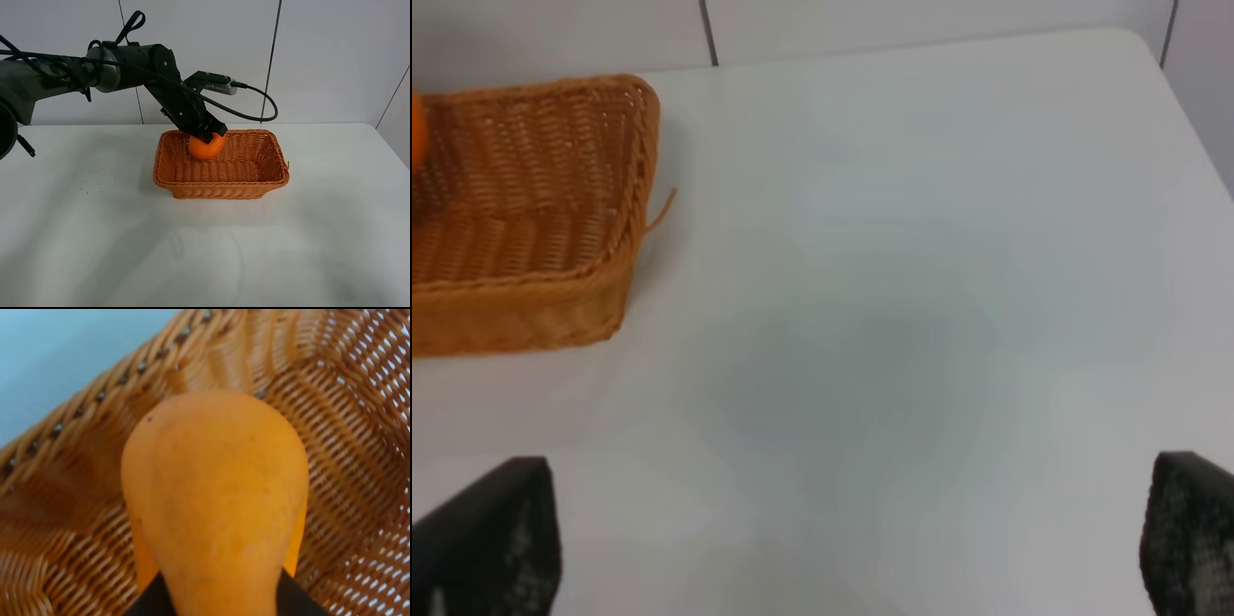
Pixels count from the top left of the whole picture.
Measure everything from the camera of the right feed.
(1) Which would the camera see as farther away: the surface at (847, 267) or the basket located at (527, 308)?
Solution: the surface at (847, 267)
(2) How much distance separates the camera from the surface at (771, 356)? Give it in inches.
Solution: 16.9 inches
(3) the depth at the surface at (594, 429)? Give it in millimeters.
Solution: 402 millimeters
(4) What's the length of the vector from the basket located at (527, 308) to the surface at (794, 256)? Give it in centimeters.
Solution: 18.8 centimeters
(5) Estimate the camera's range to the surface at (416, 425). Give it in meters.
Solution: 0.415 meters
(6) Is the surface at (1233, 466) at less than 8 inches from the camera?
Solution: no
